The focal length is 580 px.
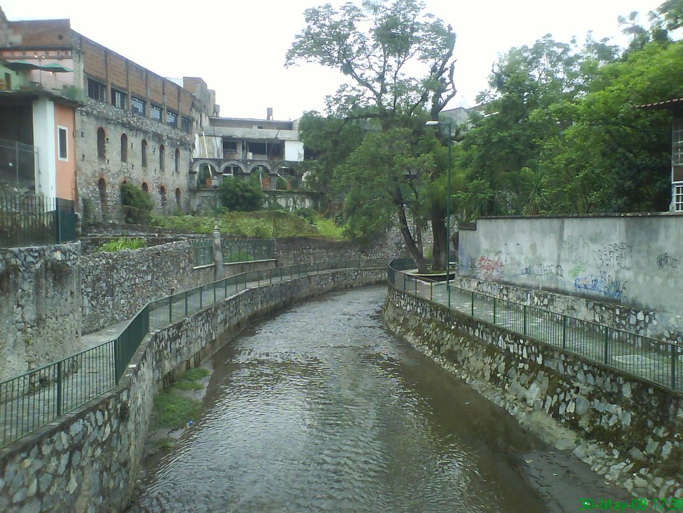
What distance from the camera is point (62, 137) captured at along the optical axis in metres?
27.9

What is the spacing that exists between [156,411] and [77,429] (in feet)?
20.1

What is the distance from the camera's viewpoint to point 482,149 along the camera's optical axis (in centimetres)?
2811

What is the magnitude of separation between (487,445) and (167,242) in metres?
18.8

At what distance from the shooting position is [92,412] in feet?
29.1

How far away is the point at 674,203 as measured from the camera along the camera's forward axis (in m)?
16.8

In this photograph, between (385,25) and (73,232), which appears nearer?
(73,232)

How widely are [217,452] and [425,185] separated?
78.5ft

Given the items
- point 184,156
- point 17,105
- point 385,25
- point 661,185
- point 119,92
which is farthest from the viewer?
point 184,156

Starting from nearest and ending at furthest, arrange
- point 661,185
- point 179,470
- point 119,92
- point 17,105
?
point 179,470 → point 661,185 → point 17,105 → point 119,92

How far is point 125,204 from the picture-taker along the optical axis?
4012cm

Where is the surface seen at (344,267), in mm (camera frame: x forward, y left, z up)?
(45094, -262, -888)

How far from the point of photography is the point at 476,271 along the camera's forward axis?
25.1m

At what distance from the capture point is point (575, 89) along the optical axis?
29505 millimetres

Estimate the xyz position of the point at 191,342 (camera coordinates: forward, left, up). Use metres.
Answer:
(19.07, 4.93, -2.83)

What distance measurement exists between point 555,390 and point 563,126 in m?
18.9

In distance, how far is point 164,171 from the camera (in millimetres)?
46521

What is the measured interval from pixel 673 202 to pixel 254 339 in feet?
52.9

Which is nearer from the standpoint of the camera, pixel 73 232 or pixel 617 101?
pixel 73 232

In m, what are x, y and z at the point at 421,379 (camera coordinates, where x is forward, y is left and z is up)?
(18.26, -2.52, -3.88)

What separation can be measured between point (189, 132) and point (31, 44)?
19.1 m

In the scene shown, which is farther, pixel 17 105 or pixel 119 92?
pixel 119 92

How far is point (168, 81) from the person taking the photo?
47235mm
